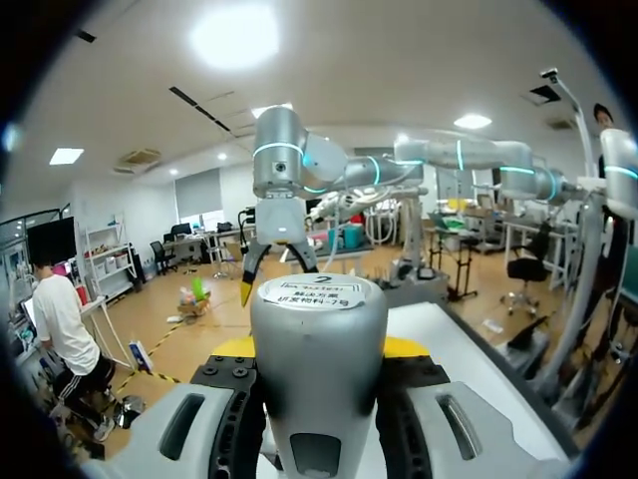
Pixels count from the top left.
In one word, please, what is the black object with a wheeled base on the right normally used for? Sitting
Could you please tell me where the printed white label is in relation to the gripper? On top of its grey body
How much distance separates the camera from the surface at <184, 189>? 15.1 feet
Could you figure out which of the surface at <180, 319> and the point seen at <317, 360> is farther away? The surface at <180, 319>
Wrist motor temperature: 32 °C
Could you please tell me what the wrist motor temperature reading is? 32 °C
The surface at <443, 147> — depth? 1.8 feet
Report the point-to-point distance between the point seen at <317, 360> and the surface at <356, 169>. 1.8 feet
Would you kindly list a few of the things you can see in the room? Robot arm, shelves, desks, chairs, ceiling lights
